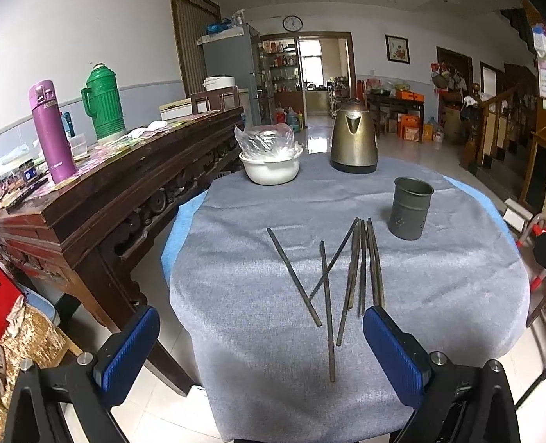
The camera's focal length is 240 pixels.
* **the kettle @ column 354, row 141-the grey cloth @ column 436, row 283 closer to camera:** grey cloth
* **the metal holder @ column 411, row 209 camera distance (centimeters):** 38
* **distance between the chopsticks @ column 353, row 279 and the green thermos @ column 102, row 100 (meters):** 0.96
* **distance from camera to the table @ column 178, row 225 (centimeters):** 53
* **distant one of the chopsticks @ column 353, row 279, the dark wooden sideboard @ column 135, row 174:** dark wooden sideboard
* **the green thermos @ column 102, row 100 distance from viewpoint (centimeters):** 63
